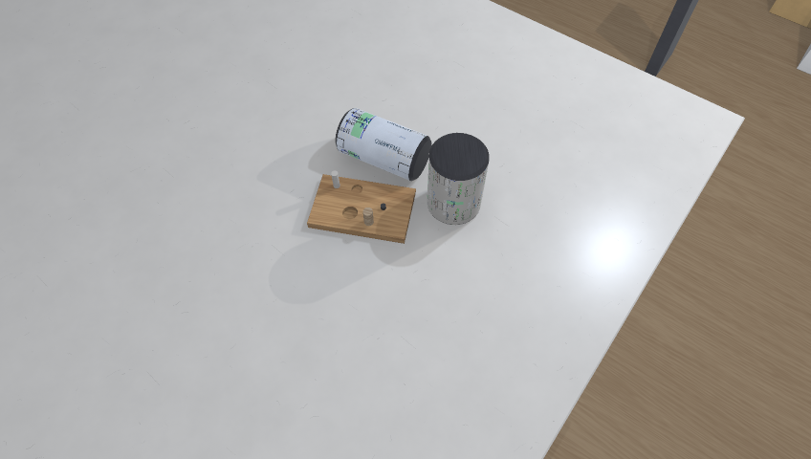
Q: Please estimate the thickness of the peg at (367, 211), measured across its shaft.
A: 0.013 meters.
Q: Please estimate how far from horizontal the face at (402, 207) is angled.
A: 0°.
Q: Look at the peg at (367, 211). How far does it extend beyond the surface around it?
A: 0.026 meters.
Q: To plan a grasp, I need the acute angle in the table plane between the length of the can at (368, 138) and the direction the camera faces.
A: 62°.
